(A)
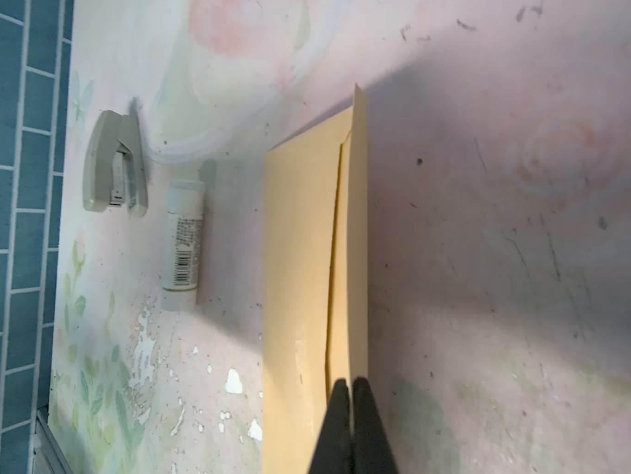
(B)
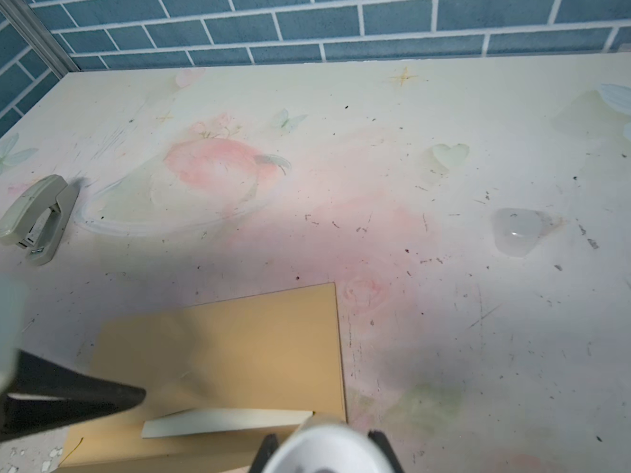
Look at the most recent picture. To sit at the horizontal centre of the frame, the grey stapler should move right.
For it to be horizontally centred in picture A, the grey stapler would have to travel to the right.
